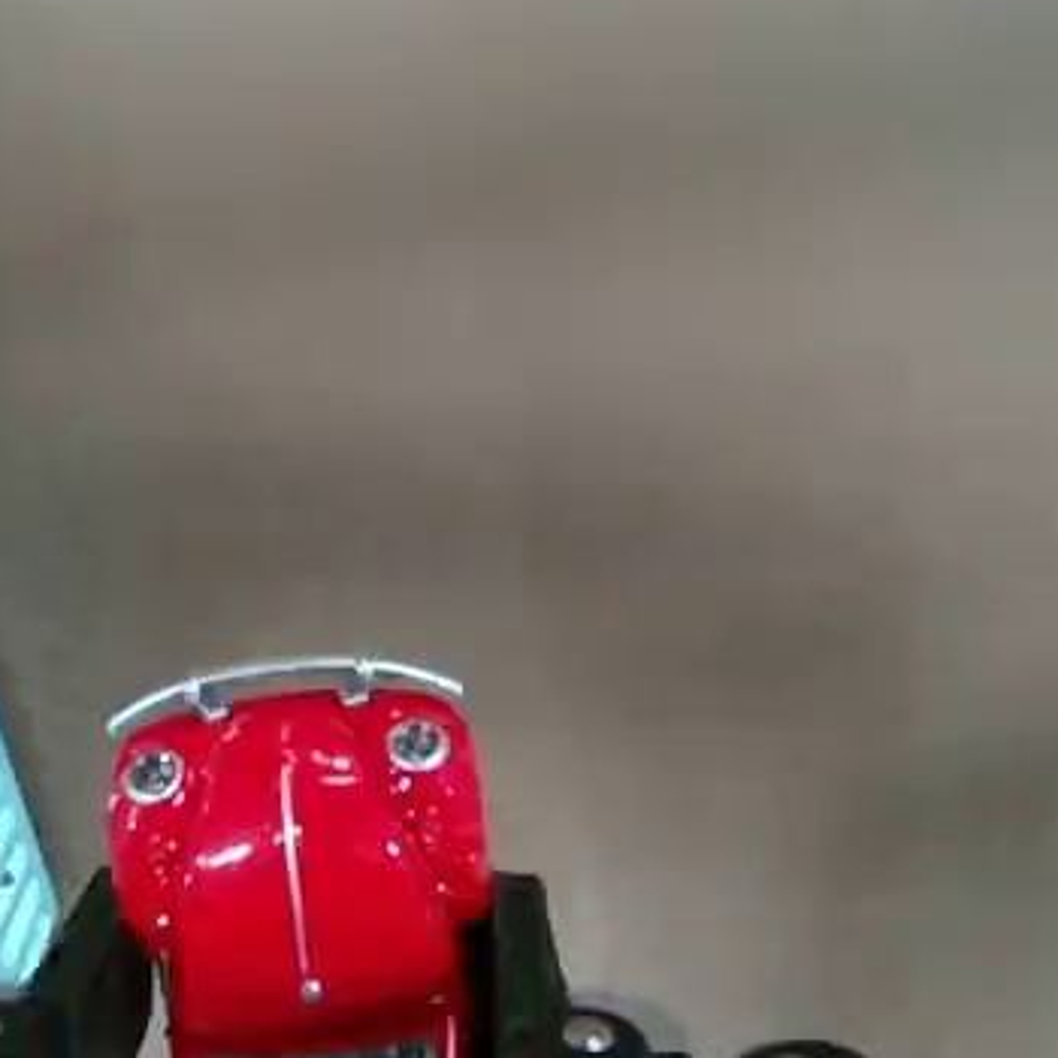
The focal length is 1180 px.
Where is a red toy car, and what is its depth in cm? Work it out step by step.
Position in the image: (300, 866)
Edge pixels: (155, 958), (464, 958)
Size in pixels = 464 − 155 = 309 px
Real size ≈ 3.4 cm
Depth = focal length × real size / size in pixels = 1180 × 3.4 / 309 = 13.0 cm
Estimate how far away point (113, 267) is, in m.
0.435
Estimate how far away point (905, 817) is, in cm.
50.1
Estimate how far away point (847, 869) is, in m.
0.511
